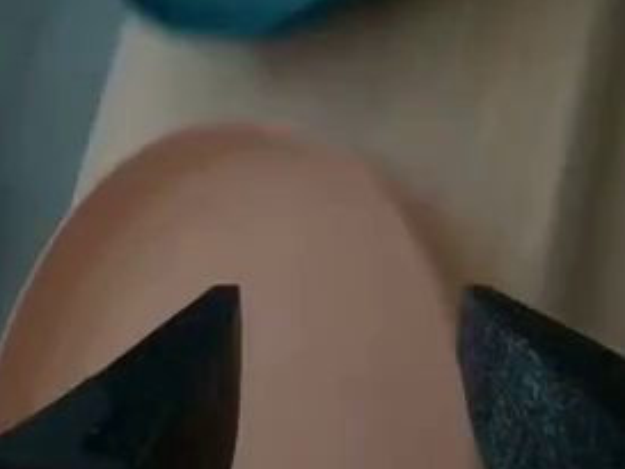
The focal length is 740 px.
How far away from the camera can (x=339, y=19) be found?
8.31 inches

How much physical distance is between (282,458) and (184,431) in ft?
0.38

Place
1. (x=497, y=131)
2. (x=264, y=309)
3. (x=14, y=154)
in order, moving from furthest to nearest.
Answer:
(x=14, y=154) → (x=264, y=309) → (x=497, y=131)

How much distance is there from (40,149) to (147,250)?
6.318 feet

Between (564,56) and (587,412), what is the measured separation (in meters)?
0.11

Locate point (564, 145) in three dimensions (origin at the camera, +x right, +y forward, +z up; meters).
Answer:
(0.053, 0.156, 0.019)

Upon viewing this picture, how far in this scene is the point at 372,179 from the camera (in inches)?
7.11

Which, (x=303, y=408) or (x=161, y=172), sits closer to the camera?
(x=303, y=408)

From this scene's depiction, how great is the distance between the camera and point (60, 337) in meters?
0.25

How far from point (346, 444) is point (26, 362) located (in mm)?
134

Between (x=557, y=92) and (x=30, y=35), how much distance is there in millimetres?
2355

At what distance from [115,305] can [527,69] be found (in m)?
0.15

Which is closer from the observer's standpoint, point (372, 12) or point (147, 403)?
point (147, 403)

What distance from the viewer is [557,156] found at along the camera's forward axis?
0.512 feet

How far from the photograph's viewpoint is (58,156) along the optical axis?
194.1cm

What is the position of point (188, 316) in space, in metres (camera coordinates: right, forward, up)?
(-0.015, 0.093, -0.010)

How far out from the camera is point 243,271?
0.21m

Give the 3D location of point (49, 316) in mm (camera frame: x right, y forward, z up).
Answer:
(-89, 250, -28)

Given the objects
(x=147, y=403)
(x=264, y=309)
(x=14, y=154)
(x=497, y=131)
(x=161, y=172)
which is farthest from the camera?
(x=14, y=154)

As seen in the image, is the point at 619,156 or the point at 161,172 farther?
the point at 161,172

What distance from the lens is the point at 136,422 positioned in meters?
0.07

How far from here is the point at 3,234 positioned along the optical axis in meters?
2.02

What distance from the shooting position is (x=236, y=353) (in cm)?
9.6
